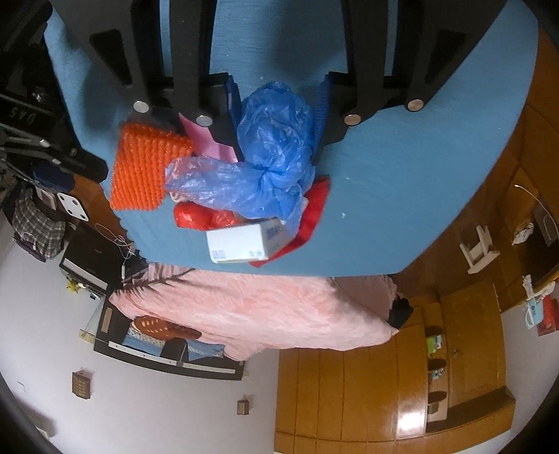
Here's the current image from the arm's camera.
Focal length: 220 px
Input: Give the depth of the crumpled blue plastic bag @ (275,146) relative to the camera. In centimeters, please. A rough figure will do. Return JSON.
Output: {"result_cm": 9}
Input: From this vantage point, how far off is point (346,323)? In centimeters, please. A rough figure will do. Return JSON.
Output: {"result_cm": 65}
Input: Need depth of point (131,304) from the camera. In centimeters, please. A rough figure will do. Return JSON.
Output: {"result_cm": 112}
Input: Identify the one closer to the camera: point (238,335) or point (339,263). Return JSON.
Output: {"result": "point (339,263)"}
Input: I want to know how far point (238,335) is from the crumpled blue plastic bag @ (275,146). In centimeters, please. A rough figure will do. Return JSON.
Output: {"result_cm": 148}
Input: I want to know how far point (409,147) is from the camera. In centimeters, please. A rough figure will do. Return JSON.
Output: {"result_cm": 19}
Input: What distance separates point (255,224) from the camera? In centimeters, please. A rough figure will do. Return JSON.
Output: {"result_cm": 18}
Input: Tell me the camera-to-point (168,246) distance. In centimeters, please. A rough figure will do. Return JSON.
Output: {"result_cm": 37}
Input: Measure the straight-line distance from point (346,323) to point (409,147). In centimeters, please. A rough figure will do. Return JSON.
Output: {"result_cm": 65}
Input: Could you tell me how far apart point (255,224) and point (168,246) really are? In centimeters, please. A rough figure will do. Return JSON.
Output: {"result_cm": 28}
